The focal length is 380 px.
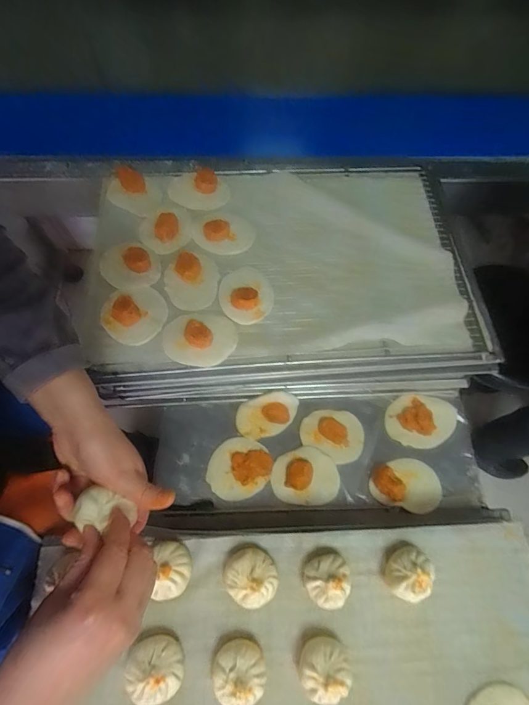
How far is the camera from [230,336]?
0.567m

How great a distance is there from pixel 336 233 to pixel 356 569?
51.8cm

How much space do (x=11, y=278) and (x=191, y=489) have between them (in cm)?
37.6

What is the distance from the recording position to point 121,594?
27.1 centimetres

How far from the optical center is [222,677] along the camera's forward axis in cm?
39.0

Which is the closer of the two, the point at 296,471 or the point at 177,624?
the point at 177,624

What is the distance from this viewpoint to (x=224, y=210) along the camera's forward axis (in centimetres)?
67.3

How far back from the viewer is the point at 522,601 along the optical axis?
0.446m

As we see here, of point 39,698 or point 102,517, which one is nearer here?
point 39,698

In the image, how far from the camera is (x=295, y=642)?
42.9cm

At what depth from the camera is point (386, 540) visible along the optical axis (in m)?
0.467

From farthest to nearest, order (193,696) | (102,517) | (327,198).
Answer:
(327,198) → (193,696) → (102,517)

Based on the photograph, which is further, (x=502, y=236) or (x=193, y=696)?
(x=502, y=236)

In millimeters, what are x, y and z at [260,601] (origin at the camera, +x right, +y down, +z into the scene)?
(-4, 279, 420)

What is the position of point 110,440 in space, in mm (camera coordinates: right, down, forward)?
(-143, 82, 350)

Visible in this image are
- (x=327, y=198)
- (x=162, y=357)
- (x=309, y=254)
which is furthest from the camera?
(x=327, y=198)

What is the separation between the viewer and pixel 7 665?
0.251 meters

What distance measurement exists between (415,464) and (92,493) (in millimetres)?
471

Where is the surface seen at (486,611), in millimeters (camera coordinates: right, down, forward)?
(260, 303, 441)

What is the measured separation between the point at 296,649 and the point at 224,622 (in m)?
0.086

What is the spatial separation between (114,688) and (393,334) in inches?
21.89

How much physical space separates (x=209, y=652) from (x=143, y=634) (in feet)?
0.252

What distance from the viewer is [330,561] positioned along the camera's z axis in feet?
1.429
